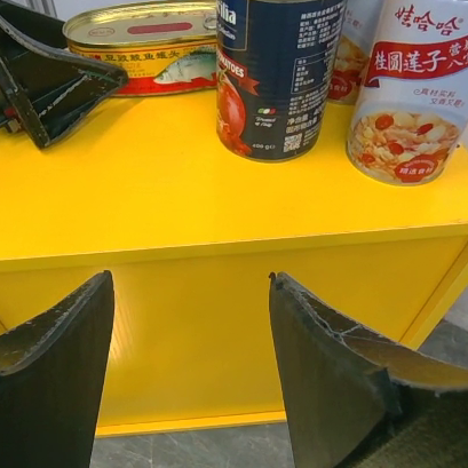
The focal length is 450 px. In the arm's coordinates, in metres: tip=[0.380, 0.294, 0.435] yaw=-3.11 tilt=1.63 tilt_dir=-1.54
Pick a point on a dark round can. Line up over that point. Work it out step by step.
Dark round can: pixel (280, 8)
Spot straight below the gripper: (194, 379)
Error right in the image ~ 0.047 m
Error up in the image ~ 0.144 m
Image right, in the arm's axes = (cos(yaw), sin(yaw)) = (cos(-3.11), sin(-3.11)) = (-1.000, -0.032)
Image up, in the arm's axes = (-sin(yaw), cos(yaw)) = (0.032, -1.000)
Move = error right * image right + error up * image up = 0.047 * (-1.000, -0.032) + 0.144 * (0.032, -1.000) = (-0.042, -0.146) m
New position = tip + move = (0.380, 0.294) + (-0.042, -0.146) = (0.338, 0.148) m
Distance to move = sqrt((-0.042)**2 + (-0.146)**2) = 0.152 m
Lined up already (within 0.02 m)? 0.152 >= 0.02, so no
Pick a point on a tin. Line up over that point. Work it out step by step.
Tin: pixel (161, 42)
Spot straight below the gripper: (194, 379)
Error right in the image ~ -0.021 m
Error up in the image ~ 0.230 m
Image right, in the arm's axes = (cos(yaw), sin(yaw)) = (cos(-3.11), sin(-3.11)) = (-1.000, -0.032)
Image up, in the arm's axes = (-sin(yaw), cos(yaw)) = (0.032, -1.000)
Move = error right * image right + error up * image up = -0.021 * (-1.000, -0.032) + 0.230 * (0.032, -1.000) = (0.028, -0.229) m
New position = tip + move = (0.380, 0.294) + (0.028, -0.229) = (0.408, 0.065) m
Distance to move = sqrt(0.028**2 + (-0.229)**2) = 0.231 m
Lined up already (within 0.02 m)? 0.231 >= 0.02, so no
